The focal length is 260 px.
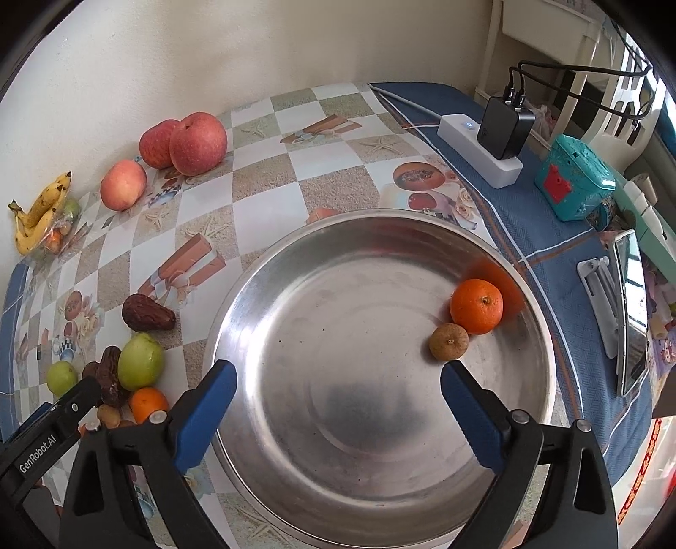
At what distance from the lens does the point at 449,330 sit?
0.154 m

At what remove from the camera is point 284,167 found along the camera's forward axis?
0.244 metres

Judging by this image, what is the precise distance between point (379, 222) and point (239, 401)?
160 millimetres

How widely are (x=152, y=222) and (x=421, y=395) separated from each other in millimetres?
318

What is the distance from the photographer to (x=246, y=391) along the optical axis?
16.0 centimetres

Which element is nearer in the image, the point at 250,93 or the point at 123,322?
the point at 123,322

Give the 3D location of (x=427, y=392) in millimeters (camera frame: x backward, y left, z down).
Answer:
(-162, -63, 71)

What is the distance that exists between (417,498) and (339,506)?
0.053 meters

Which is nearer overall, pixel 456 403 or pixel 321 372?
pixel 456 403

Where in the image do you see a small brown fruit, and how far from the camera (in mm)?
(448, 341), 151 mm

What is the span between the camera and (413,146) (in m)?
0.249

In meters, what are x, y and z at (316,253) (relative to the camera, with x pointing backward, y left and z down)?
(-0.188, 0.015, -0.027)

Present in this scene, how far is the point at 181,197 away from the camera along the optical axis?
0.248 meters

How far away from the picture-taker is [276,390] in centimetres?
16.8

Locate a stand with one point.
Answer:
[599, 304]

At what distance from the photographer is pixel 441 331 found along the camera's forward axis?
156 mm

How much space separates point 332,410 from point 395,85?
1.624 ft

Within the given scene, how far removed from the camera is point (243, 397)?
0.157m

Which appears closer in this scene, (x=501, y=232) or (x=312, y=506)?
(x=312, y=506)
